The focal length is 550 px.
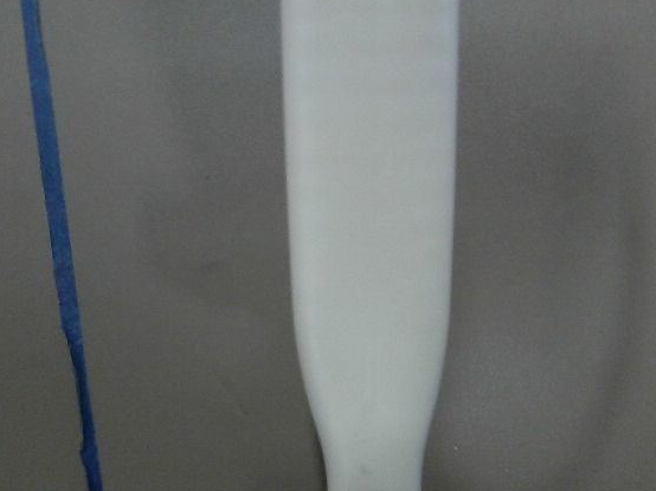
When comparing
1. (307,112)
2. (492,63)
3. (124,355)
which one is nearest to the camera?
(307,112)

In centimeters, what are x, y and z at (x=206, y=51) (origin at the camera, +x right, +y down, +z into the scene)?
(-5.5, -8.8, 24.7)

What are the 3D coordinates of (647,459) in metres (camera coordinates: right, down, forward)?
(0.149, 0.100, 0.256)

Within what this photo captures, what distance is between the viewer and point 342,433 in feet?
0.41

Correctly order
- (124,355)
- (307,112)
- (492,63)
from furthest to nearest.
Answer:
(124,355)
(492,63)
(307,112)

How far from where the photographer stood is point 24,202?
26.0cm

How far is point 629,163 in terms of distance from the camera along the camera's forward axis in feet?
0.80

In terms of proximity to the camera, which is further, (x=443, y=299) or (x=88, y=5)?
(x=88, y=5)

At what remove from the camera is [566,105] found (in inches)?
9.50

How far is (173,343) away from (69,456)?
8.1 cm

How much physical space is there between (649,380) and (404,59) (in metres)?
0.21

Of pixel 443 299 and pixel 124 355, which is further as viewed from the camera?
pixel 124 355

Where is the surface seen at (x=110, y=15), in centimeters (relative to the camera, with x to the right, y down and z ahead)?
(-9.9, -10.4, 24.8)

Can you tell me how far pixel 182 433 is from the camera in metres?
0.27

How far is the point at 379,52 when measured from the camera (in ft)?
0.38

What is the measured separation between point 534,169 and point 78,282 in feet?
0.72

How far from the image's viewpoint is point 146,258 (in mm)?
259

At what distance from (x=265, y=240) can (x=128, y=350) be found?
8.7 cm

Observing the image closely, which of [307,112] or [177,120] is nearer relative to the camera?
[307,112]

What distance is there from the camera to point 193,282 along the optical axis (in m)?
0.26

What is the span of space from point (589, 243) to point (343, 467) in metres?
0.17

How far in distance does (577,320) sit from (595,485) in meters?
0.08

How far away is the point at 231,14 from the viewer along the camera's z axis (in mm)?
245
